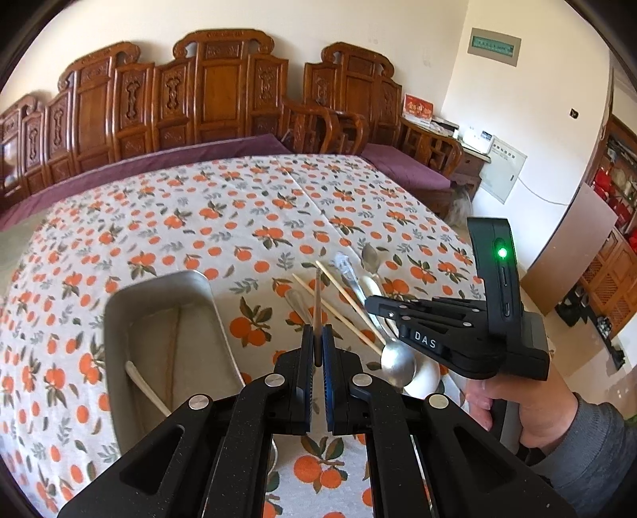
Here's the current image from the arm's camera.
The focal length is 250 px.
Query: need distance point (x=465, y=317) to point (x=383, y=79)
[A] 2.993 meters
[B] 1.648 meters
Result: [B] 1.648 meters
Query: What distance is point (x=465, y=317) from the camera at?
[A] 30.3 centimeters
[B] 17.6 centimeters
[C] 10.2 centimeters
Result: [B] 17.6 centimeters
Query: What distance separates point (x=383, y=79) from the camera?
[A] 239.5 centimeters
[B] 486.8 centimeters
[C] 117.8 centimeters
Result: [C] 117.8 centimeters
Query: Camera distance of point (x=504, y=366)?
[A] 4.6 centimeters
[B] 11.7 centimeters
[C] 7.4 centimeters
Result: [B] 11.7 centimeters
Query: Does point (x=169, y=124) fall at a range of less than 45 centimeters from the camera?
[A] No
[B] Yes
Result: [A] No
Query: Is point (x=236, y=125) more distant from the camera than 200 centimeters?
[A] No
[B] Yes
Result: [A] No
